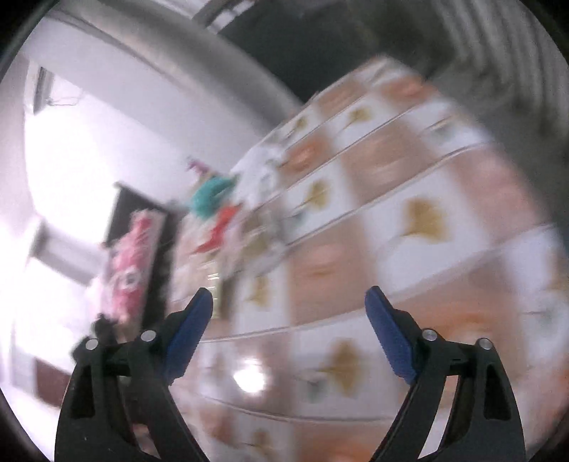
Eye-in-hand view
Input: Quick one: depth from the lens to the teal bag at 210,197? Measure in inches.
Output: About 17.4 in from the camera.
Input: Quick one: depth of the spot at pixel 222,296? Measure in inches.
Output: About 11.8 in from the camera.
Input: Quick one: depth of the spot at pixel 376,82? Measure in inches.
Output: About 10.3 in from the camera.
